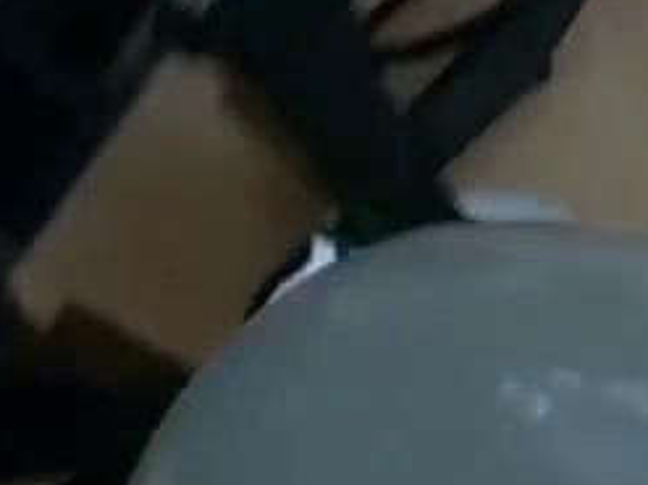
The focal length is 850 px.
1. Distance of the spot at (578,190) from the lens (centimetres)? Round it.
It's 19 centimetres away.
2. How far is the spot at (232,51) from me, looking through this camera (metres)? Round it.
That's 0.11 metres.
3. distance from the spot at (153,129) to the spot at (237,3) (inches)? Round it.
Close to 4 inches.
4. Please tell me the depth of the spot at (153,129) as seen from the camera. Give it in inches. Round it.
It's about 8 inches away.
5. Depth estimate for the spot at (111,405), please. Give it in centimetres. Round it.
Roughly 12 centimetres.
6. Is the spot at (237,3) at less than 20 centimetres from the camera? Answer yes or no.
yes
